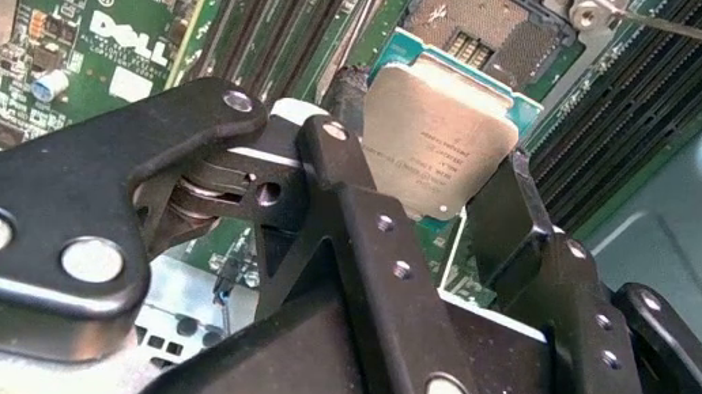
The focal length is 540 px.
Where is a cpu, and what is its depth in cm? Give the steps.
Location: (441, 136)
Opposite edges: (364, 98), (495, 170)
Apparent size = sqrt((495 - 364)**2 + (170 - 98)**2) = 149 px
True size ~ 4.2 cm
Distance = focal length * true size / apparent size = 540 * 4.2 / 149 = 15.2 cm
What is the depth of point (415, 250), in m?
0.083
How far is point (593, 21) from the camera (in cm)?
16.6
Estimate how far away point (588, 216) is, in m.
0.218
